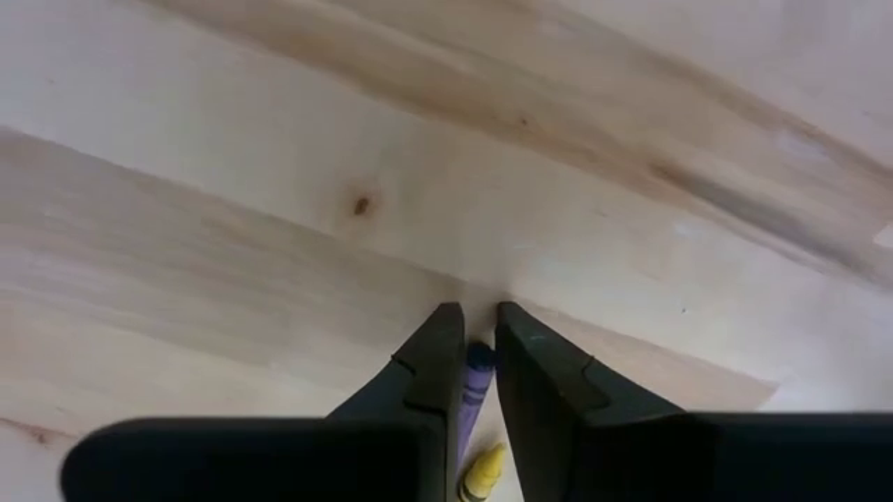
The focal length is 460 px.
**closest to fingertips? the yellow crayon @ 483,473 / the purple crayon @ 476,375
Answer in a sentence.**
Given the yellow crayon @ 483,473 and the purple crayon @ 476,375, the closer one to the gripper is the purple crayon.

